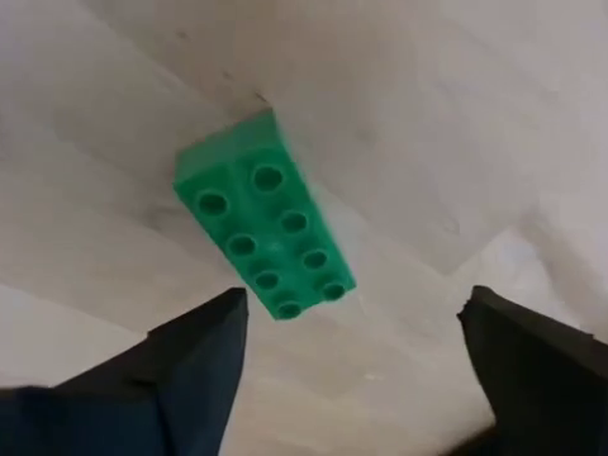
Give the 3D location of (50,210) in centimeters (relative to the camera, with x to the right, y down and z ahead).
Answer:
(-7.6, -0.5, 12.5)

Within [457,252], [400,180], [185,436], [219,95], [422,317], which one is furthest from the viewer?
[422,317]

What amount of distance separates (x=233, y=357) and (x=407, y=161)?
0.271 ft

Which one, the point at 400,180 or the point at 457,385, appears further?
the point at 457,385

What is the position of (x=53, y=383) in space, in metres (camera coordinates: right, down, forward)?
(-0.105, 0.065, 0.174)

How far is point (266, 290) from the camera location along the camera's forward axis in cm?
11.6

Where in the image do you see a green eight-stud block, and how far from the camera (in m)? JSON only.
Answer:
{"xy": [266, 234], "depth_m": 0.105}

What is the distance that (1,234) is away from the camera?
12.8 cm

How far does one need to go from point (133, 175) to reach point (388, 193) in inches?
3.21

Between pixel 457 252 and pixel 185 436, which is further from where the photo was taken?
pixel 457 252

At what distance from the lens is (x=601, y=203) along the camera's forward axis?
16.1 centimetres

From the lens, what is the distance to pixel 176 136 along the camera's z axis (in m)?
0.118

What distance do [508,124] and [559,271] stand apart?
0.295 ft

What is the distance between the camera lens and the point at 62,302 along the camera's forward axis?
0.485ft

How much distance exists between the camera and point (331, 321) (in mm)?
178

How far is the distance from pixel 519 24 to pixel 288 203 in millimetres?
83

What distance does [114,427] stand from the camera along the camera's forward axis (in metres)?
0.048

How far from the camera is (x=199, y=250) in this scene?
0.471 ft
